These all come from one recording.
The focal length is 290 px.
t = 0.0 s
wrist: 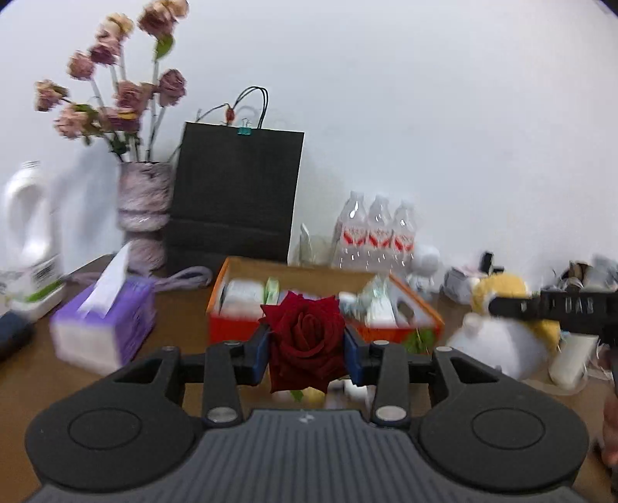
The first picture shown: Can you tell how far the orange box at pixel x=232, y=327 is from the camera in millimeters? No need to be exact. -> 324 mm
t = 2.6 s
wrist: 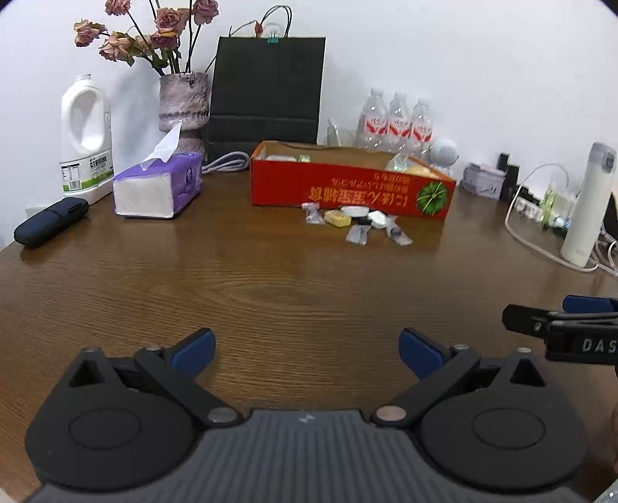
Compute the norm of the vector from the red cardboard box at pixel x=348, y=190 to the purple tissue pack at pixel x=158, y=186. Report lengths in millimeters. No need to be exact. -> 266 mm
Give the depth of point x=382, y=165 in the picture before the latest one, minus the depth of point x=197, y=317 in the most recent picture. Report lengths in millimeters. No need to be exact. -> 439 mm
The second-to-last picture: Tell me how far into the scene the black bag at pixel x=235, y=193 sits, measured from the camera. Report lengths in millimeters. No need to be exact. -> 539 mm
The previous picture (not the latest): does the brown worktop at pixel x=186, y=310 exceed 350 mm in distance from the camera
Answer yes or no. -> yes
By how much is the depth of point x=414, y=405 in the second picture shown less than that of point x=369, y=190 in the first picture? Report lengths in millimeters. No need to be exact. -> 600 mm
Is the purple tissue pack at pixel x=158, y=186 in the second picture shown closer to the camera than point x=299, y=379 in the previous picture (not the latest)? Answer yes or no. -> no
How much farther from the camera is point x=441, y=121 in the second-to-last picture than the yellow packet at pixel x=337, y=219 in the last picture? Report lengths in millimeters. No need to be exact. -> 252 mm
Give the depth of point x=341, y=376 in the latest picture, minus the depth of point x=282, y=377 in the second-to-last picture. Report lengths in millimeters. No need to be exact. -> 46 mm
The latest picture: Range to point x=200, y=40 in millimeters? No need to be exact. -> 567 mm
